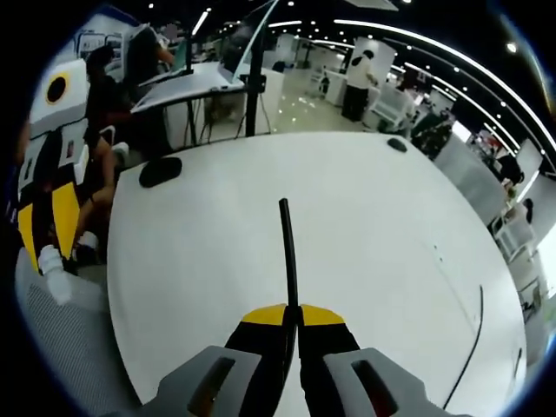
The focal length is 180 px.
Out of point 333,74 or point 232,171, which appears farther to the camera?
point 333,74

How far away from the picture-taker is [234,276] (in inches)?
8.92

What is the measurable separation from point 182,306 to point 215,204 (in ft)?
0.566

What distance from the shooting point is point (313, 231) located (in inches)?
11.65

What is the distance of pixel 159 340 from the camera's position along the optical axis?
0.146 m

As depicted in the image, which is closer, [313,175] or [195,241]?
[195,241]

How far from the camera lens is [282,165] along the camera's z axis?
0.393 m

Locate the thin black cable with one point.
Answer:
(286, 244)

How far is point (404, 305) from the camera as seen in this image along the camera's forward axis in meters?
0.230

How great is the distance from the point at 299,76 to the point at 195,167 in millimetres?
5180

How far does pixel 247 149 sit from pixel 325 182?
198mm

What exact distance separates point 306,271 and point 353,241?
0.339 ft

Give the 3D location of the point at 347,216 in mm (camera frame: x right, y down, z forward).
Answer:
(116, 2, 331)

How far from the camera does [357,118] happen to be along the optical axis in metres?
2.894

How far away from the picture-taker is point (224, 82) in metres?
0.326

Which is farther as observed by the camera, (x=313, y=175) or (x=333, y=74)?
(x=333, y=74)

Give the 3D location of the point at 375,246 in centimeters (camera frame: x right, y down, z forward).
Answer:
(16.0, 5.5, 29.8)

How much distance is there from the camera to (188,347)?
154 mm
